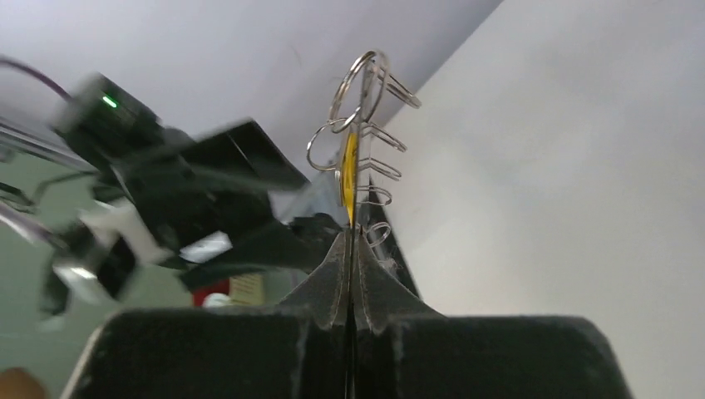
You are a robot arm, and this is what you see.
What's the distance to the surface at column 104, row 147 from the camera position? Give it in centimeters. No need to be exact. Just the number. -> 30
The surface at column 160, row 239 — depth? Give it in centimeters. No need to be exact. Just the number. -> 28
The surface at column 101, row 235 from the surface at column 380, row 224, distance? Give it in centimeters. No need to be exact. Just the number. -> 43
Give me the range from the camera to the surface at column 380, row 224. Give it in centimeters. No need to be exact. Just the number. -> 62
